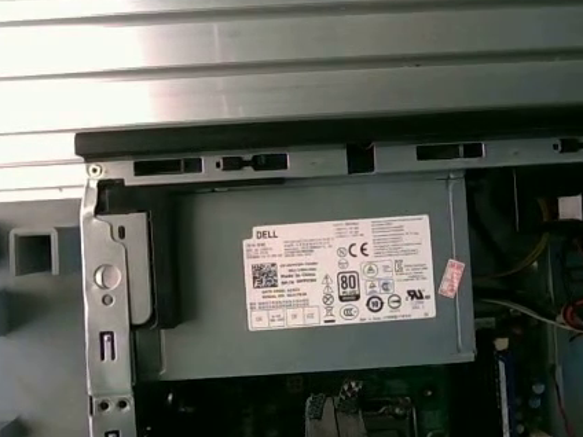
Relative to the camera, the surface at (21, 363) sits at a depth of 37.4 centimetres.
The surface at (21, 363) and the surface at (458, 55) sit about 37.1 centimetres from each other.
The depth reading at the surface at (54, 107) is 38.1 centimetres.
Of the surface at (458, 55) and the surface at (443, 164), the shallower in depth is the surface at (443, 164).
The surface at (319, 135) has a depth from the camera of 21.2 centimetres.
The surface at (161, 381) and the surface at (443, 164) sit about 14.5 centimetres from each other.
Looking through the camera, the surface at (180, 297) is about 22.3 centimetres away.
